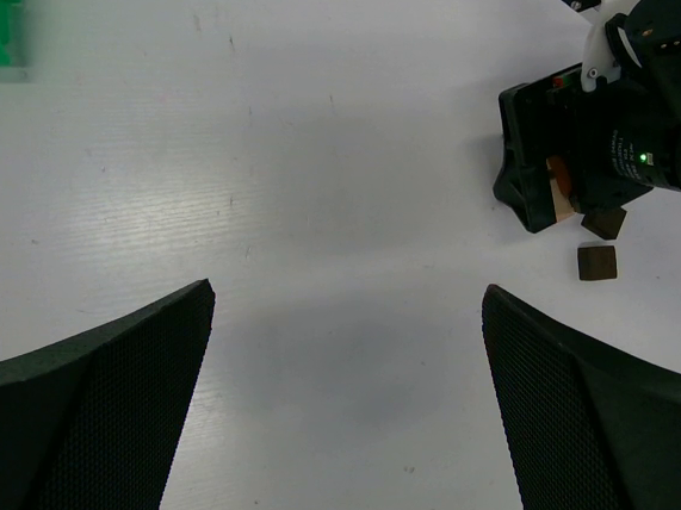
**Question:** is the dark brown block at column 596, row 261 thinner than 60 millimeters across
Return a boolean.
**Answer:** True

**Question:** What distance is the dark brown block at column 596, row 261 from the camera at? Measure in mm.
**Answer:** 409 millimeters

